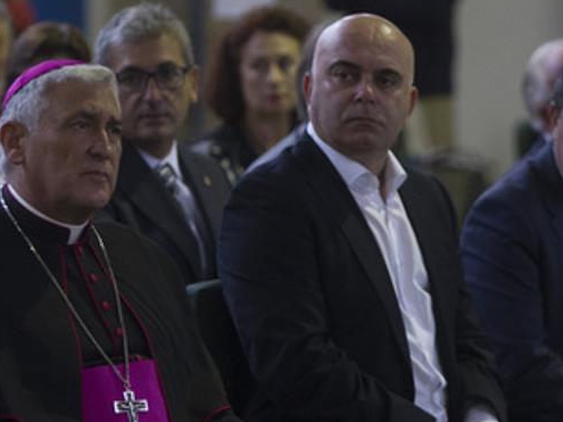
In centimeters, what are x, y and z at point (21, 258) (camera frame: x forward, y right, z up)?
(709, -42, -8)

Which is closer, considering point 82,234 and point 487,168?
point 82,234

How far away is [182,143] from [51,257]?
258 cm

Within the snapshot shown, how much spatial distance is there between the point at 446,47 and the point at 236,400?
347 inches

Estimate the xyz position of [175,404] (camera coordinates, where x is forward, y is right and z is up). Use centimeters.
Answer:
(720, -17, -32)

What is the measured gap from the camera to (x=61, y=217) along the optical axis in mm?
7256

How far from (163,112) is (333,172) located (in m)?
1.38

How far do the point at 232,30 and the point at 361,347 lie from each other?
2.82 m

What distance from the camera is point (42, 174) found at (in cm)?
722

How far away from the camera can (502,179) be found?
28.6 ft

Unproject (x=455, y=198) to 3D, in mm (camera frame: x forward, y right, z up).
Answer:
(12662, 502, 36)

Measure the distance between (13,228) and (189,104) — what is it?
248 centimetres

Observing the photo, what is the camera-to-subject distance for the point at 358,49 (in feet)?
26.2

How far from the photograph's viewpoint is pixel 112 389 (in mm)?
7052

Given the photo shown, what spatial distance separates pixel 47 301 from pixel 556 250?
1784 millimetres

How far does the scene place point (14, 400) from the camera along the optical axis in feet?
22.3

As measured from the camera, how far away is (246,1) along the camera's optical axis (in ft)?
57.2

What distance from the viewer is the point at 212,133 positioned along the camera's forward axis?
10662 mm

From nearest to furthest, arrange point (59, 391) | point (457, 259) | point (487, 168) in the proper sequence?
point (59, 391), point (457, 259), point (487, 168)

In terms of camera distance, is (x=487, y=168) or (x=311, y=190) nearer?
(x=311, y=190)

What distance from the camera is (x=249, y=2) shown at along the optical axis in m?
17.5

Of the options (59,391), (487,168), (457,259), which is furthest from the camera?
(487,168)
